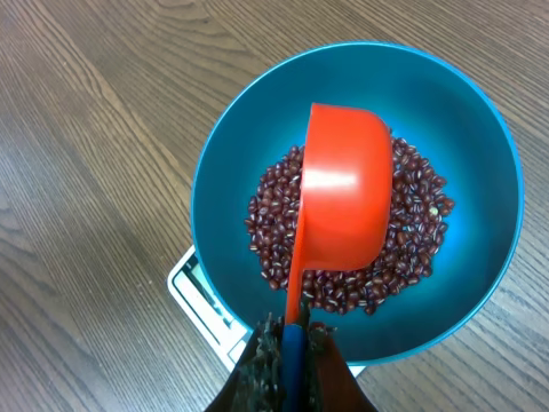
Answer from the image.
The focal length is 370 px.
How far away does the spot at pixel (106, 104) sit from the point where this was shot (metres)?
0.393

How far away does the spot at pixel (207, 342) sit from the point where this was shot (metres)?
0.298

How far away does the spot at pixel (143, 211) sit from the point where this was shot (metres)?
0.347

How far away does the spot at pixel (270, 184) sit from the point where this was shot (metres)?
0.251

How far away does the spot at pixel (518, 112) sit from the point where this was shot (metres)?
0.262

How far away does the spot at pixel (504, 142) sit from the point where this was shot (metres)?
0.164

